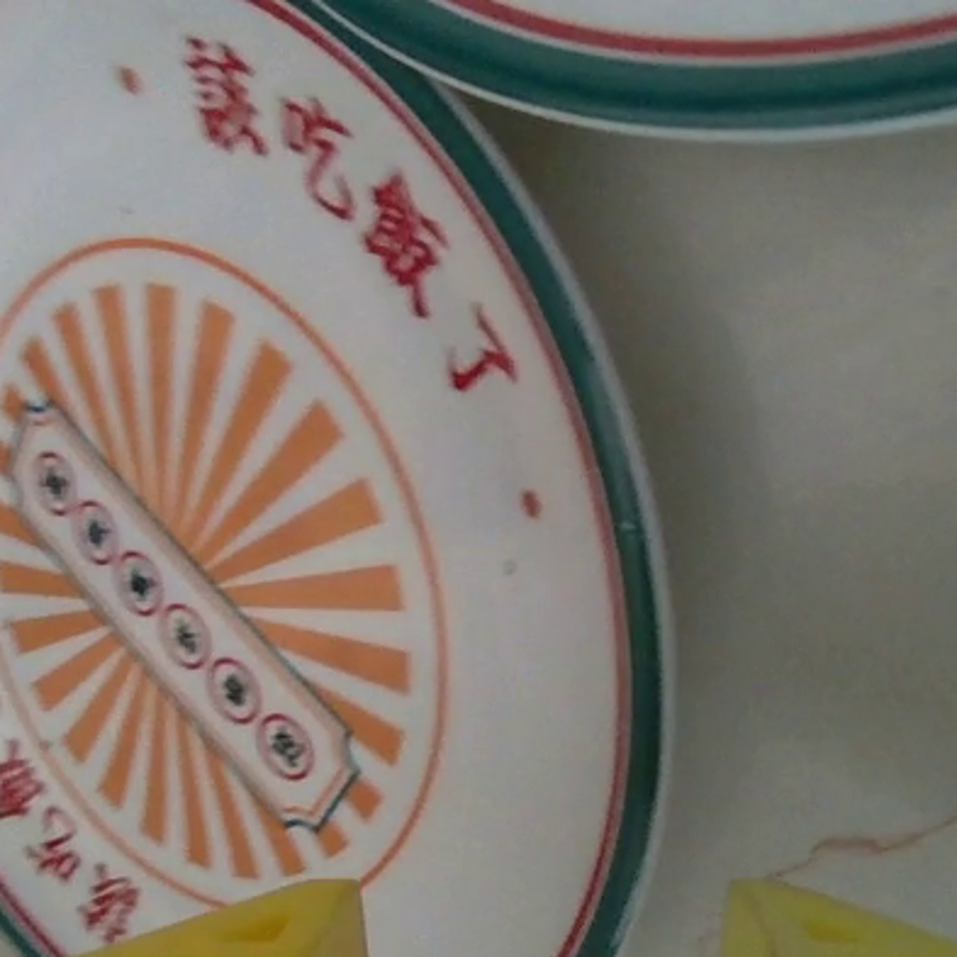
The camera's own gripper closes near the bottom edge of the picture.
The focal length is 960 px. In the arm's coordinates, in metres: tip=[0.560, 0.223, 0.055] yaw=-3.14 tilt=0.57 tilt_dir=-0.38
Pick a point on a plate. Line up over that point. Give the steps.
Plate: at (230, 476)
Spot straight below the gripper: (653, 818)
Gap right in the picture ≈ -0.073 m
Gap up in the picture ≈ 0.035 m
Picture right, in the arm's axes = (cos(yaw), sin(yaw)) = (cos(-3.14), sin(-3.14)) = (-1.000, -0.002)
Picture up, in the arm's axes = (-sin(yaw), cos(yaw)) = (0.002, -1.000)
Move = gap right · picture right + gap up · picture up = -0.073 · (-1.000, -0.002) + 0.035 · (0.002, -1.000) = (0.073, -0.035) m
Target = tip + move = (0.560, 0.223) + (0.073, -0.035) = (0.633, 0.188) m
Length of the move = √(0.073² + (-0.035)²) = 0.081 m
Lined up already (within 0.02 m)? 0.081 ≥ 0.02, so no
